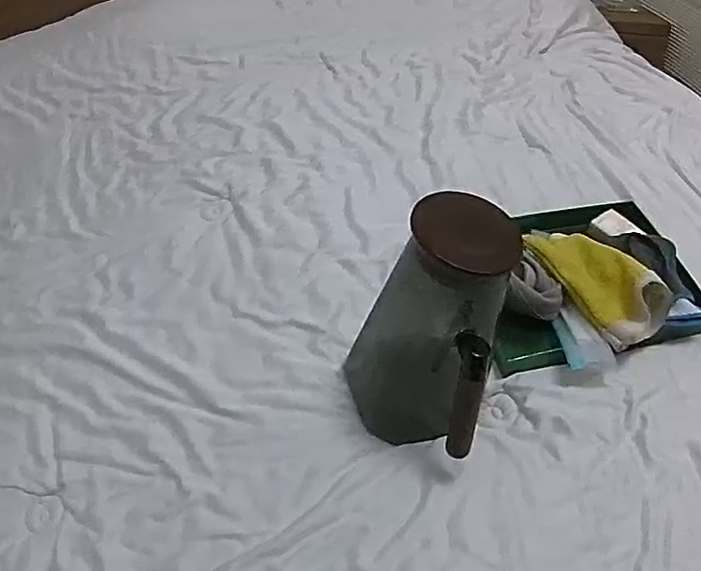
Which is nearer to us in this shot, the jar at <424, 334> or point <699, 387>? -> the jar at <424, 334>
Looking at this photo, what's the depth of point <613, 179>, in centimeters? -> 81.6 cm
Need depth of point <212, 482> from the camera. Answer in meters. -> 0.513 m
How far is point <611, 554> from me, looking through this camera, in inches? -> 17.6 in
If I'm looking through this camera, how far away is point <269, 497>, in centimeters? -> 50.1 cm
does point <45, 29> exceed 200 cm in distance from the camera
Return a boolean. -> false
